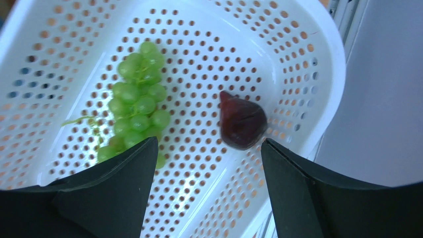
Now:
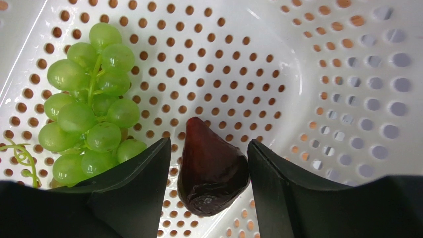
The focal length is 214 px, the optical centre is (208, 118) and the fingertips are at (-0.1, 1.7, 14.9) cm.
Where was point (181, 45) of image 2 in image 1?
[192, 54]
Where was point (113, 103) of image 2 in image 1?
[151, 86]
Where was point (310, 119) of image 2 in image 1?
[281, 91]
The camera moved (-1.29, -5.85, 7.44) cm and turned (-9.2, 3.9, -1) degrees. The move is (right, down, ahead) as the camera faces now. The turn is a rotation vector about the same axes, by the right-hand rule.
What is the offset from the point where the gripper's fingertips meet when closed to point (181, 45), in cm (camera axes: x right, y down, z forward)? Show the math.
Match in image 1: (192, 54)
Lens distortion: small
Corrected for the turn = (192, 54) rotated by (9.2, -3.9, 1) degrees = (177, 13)
Parallax in y = 13 - 45 = -32 px
Pixels from centre = 13 - 118 = -105 px
Depth = (focal length * move down - pixels from centre * move ahead) / parallax = (214 * (-5.85) - (-105) * 7.44) / (-32) = (-1251.9 - (-781.2)) / (-32) = -470.7 / (-32) = 14.7 cm
Right of the camera = (x - centre x) * depth / focal length = (181 - 208) * 14.7 / 214 = -1.9 cm
Down from the camera = (y - centre y) * depth / focal length = (45 - 118) * 14.7 / 214 = -5.0 cm
From the fingertips = (right, down, depth) - fingertips = (-1.9, -5.0, 14.7) - (-0.1, 1.7, 14.9) = (-1.8, -6.7, -0.2) cm
Would closing now pinch that exact spot? no
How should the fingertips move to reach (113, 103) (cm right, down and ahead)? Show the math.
Match in image 1: (151, 86)
Lens distortion: small
Corrected for the turn = (151, 86) rotated by (9.2, -3.9, 1) degrees = (133, 47)
Parallax in y = 47 - 103 = -56 px
Pixels from centre = 47 - 118 = -71 px
Depth = (focal length * move down - pixels from centre * move ahead) / parallax = (214 * (-5.85) - (-71) * 7.44) / (-56) = (-1251.9 - (-528.24)) / (-56) = -723.66 / (-56) = 12.9 cm
Right of the camera = (x - centre x) * depth / focal length = (113 - 208) * 12.9 / 214 = -5.7 cm
Down from the camera = (y - centre y) * depth / focal length = (103 - 118) * 12.9 / 214 = -0.9 cm
From the fingertips = (right, down, depth) - fingertips = (-5.7, -0.9, 12.9) - (-0.1, 1.7, 14.9) = (-5.6, -2.6, -2.0) cm
Would closing now pinch that exact spot? no
